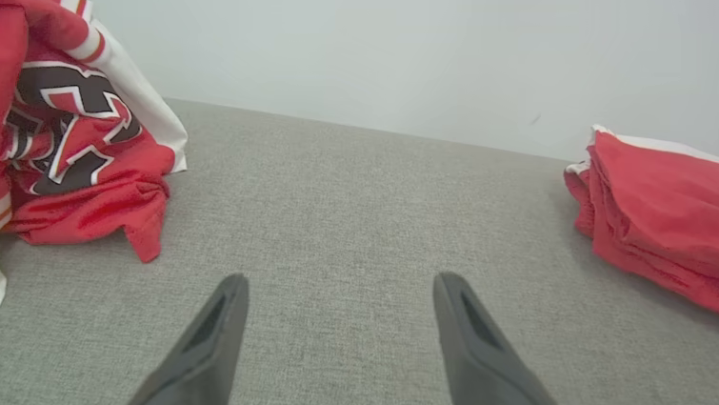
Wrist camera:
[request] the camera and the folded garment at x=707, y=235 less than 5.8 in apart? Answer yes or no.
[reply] no
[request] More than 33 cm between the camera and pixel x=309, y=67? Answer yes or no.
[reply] yes
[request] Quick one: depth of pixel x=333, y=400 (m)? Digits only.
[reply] 0.191
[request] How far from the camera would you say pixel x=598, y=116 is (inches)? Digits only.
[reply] 26.5
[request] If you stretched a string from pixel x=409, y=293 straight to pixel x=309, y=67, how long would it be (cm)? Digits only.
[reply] 45.8
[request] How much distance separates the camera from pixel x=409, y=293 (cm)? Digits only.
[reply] 25.1
